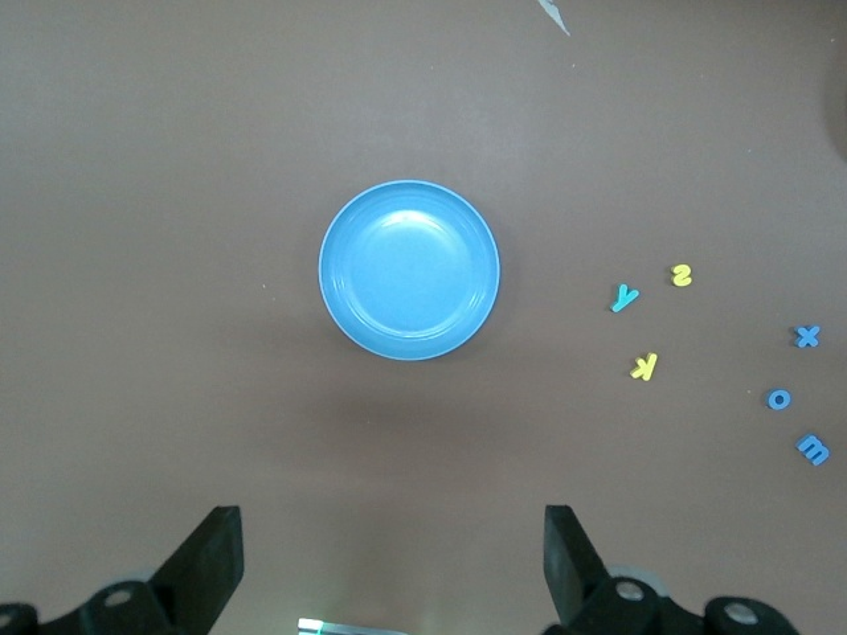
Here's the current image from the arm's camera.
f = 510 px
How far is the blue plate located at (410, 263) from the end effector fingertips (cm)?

43.0

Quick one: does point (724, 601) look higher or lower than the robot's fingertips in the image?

lower

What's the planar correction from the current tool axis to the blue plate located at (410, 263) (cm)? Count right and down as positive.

-0.9, -9.2

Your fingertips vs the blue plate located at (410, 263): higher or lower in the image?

lower

